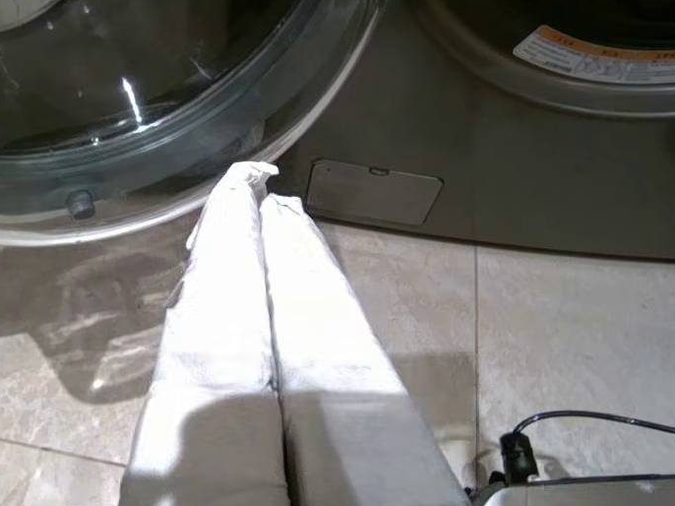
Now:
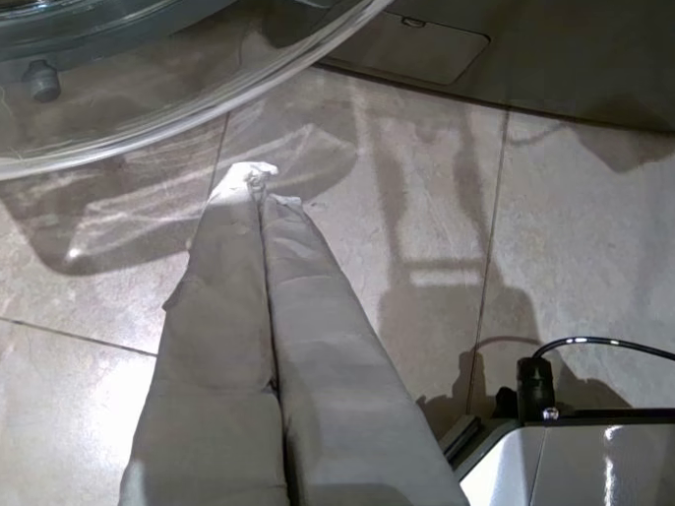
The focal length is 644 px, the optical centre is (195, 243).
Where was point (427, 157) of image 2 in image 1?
[409, 288]
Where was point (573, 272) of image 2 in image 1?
[558, 383]
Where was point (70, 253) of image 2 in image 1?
[94, 384]
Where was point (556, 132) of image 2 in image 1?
[522, 262]
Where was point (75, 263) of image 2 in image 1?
[98, 392]
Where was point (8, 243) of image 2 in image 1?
[39, 377]
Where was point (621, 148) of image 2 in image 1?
[581, 273]
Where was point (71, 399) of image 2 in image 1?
out of view
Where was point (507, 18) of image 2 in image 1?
[453, 163]
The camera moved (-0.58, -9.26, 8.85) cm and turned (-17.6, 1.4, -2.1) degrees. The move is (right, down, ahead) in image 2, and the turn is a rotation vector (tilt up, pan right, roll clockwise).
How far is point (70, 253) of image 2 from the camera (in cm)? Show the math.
Same point in image 1: (94, 384)
Lens distortion: small
Corrected for the turn = (94, 384) rotated by (17.6, -1.4, 2.1) degrees = (78, 180)
Parallax in y = 180 - 253 = -73 px
Pixels from centre = 180 - 243 = -63 px
Depth = (focal length × move down - pixels from centre × move ahead) / parallax = (644 × (-9.26) - (-63) × 8.85) / (-73) = (-5963.44 - (-557.55)) / (-73) = -5405.89 / (-73) = 74.1 cm
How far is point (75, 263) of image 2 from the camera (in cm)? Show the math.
Same point in image 1: (98, 392)
Lens distortion: small
Corrected for the turn = (98, 392) rotated by (17.6, -1.4, 2.1) degrees = (82, 188)
Parallax in y = 188 - 263 = -75 px
Pixels from centre = 188 - 243 = -55 px
Depth = (focal length × move down - pixels from centre × move ahead) / parallax = (644 × (-9.26) - (-55) × 8.85) / (-75) = (-5963.44 - (-486.75)) / (-75) = -5476.69 / (-75) = 73.0 cm
